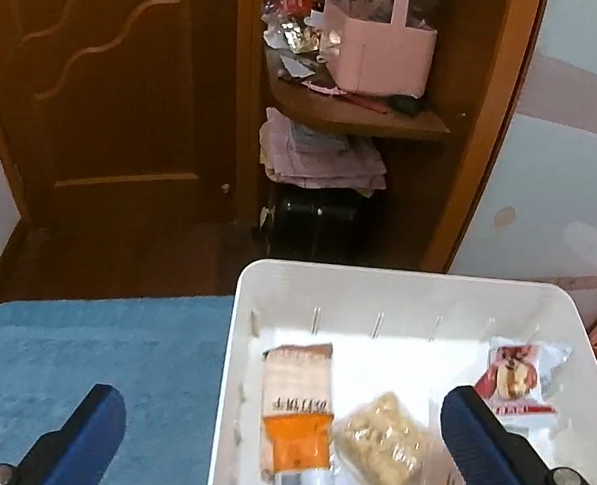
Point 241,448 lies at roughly 294 millimetres from the camera.
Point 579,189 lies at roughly 720 millimetres from the camera.
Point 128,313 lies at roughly 382 millimetres from the camera.
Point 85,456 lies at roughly 77 millimetres from the camera.
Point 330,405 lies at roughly 321 millimetres from the camera.
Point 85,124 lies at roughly 1161 millimetres from the camera.
